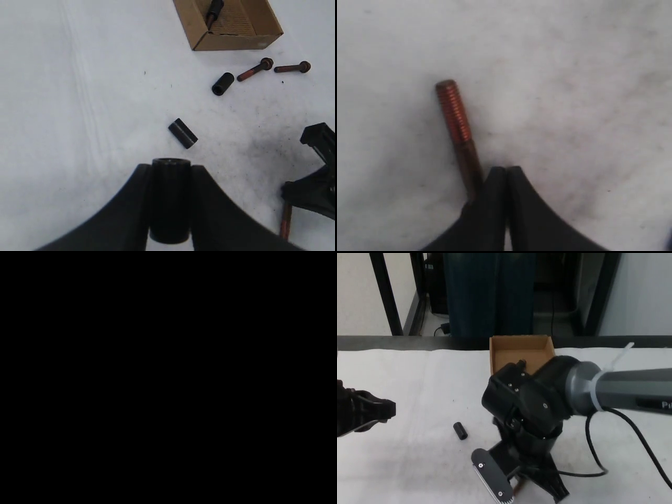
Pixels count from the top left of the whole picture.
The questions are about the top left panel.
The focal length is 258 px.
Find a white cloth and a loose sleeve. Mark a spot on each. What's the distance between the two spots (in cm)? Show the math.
White cloth: at (78, 131), depth ≈ 26.0 cm
Loose sleeve: at (183, 133), depth ≈ 28.9 cm
Offset in the image plane ≈ 10.7 cm
Depth offset = 28.9 - 26.0 = 2.9 cm
Total distance = √(offset in the image plane² + depth offset²) = √(10.7² + 2.9²) = 11.1 cm
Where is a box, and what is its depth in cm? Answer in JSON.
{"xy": [241, 40], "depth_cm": 38.2}
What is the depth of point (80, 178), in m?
0.242
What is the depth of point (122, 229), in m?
0.067
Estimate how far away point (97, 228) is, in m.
0.067
